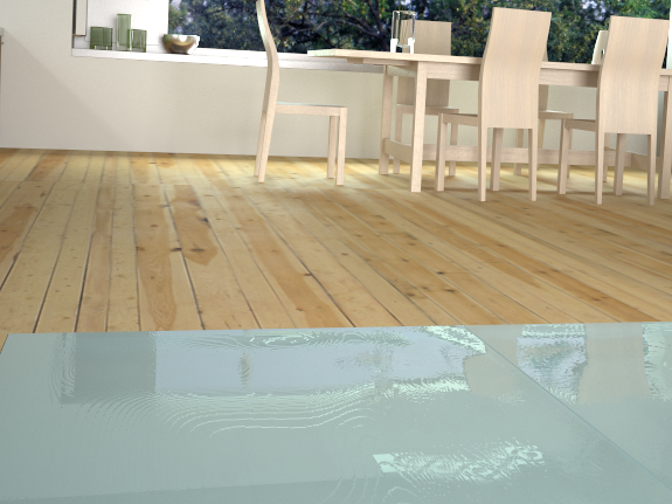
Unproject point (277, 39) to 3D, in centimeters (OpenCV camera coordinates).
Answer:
(-45, -161, 783)

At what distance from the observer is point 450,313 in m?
2.85

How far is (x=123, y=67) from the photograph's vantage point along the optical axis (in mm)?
7239

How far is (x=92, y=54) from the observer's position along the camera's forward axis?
718cm

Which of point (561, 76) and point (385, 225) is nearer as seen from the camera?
point (385, 225)

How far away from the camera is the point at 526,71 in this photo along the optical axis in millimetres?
5425

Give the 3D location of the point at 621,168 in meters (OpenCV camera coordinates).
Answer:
(1.68, -0.48, 5.97)

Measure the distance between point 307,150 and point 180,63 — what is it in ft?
3.59

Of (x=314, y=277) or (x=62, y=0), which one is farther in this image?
(x=62, y=0)

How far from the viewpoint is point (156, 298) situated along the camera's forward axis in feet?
9.55

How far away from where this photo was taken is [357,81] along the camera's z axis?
24.8 feet

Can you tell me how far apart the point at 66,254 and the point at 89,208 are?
3.52ft

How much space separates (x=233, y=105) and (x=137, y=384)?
17.8 ft

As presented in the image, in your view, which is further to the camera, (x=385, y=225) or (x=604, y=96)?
(x=604, y=96)

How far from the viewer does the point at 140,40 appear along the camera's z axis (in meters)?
7.41

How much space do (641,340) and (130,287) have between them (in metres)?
1.43

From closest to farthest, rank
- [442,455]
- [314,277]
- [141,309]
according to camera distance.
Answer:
[442,455] → [141,309] → [314,277]

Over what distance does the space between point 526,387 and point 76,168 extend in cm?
437

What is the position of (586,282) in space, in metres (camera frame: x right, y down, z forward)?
(0.82, 0.10, 3.36)

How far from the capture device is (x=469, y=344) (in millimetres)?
2539

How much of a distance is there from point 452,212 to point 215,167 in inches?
81.4

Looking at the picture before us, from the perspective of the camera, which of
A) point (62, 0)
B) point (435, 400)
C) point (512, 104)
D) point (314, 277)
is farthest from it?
point (62, 0)

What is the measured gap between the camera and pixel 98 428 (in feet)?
6.25
